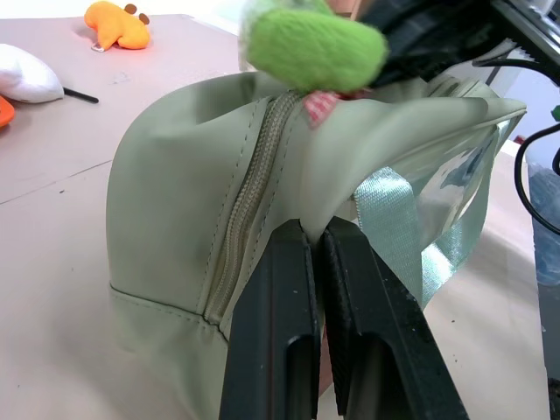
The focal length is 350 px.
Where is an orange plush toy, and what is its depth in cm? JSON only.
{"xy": [117, 25], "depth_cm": 49.6}
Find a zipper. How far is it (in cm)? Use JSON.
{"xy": [281, 107], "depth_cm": 10.4}
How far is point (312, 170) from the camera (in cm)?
9.5
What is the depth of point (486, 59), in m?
0.158
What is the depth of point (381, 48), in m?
0.107
